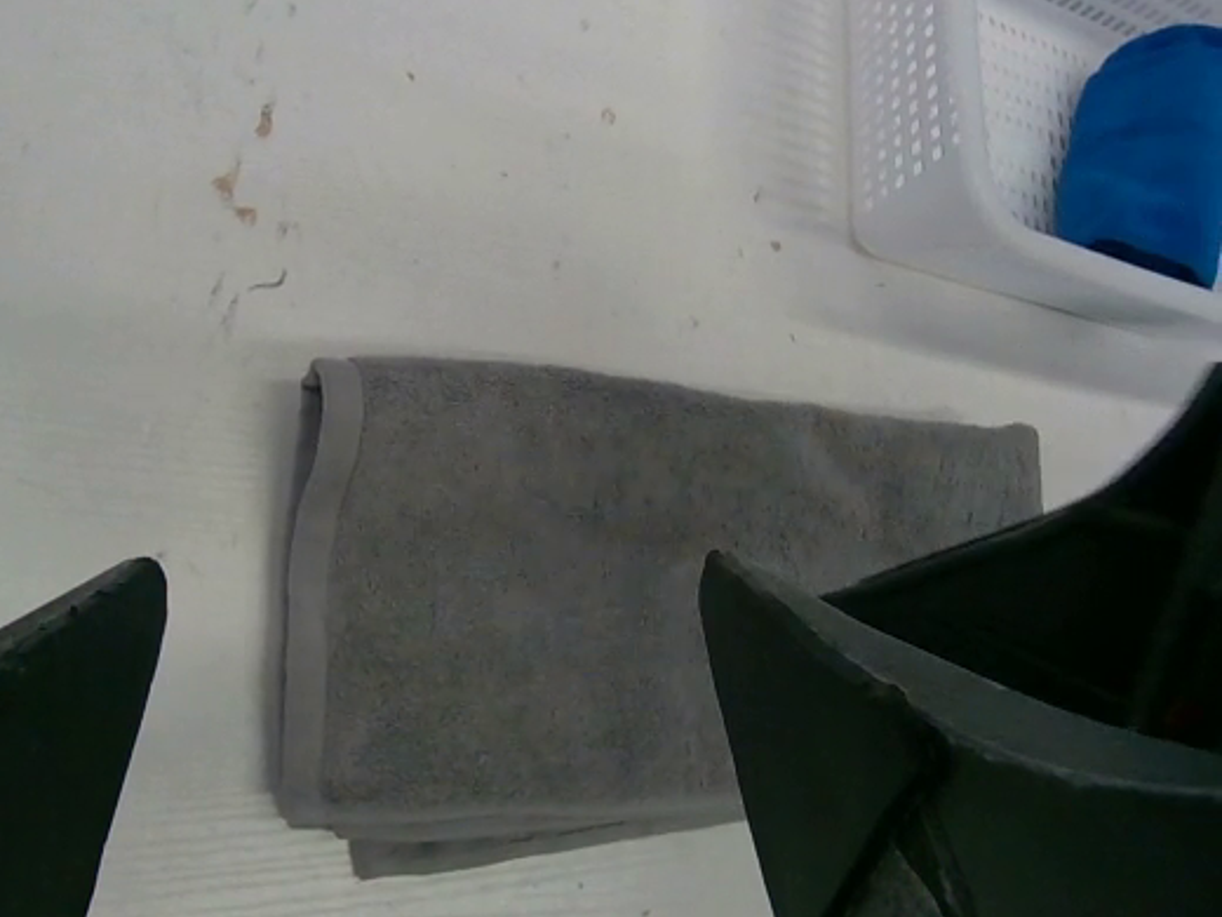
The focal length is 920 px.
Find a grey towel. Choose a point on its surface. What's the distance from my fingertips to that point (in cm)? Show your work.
Where the fingertips would meet: at (434, 568), depth ≈ 14.8 cm
Grey towel: at (499, 697), depth ≈ 35.0 cm
Forward = object depth - fingertip depth = 35.0 - 14.8 = 20.2 cm
Right of the fingertips ≈ 1.4 cm
Down from the fingertips ≈ 8.3 cm
Distance = sqrt(forward^2 + right^2 + down^2) = sqrt(20.2^2 + 1.4^2 + 8.3^2) = 21.9 cm
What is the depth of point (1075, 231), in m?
0.508
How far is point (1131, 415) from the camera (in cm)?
55.5
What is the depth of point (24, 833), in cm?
9.9
